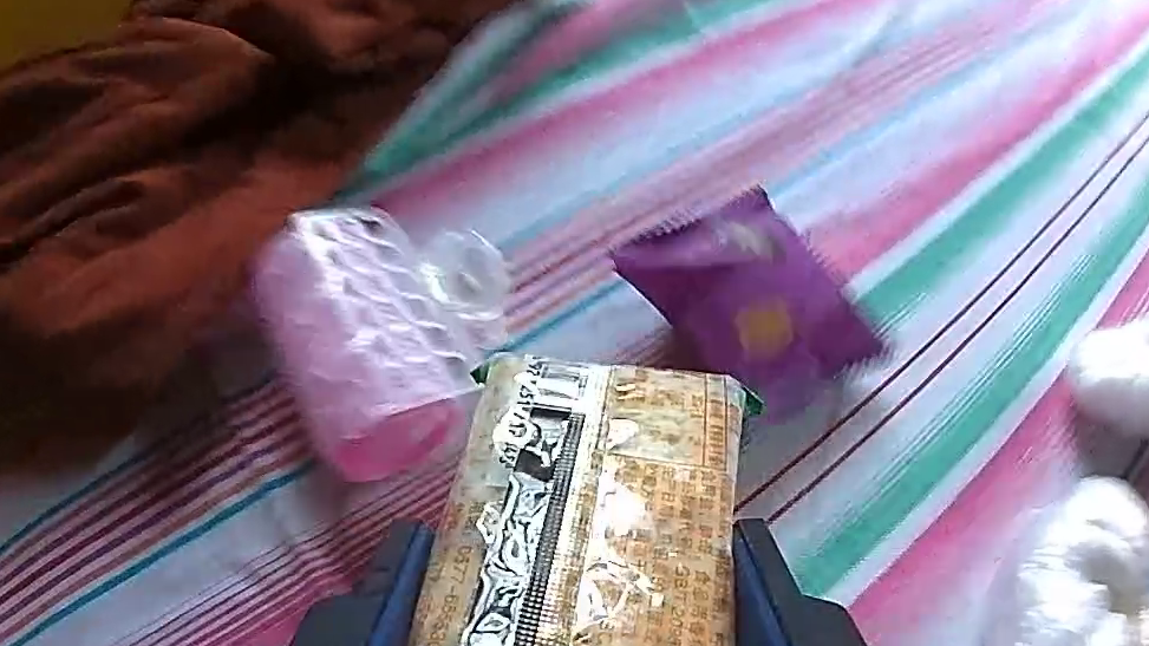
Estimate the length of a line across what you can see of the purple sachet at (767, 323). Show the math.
Physical span ≈ 5.9 cm
Edges: (685, 221), (820, 390)
Span in the image = √((820 - 685)² + (390 - 221)²) = 216 px
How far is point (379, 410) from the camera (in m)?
0.159
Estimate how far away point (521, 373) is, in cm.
14.0
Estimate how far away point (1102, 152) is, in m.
0.252
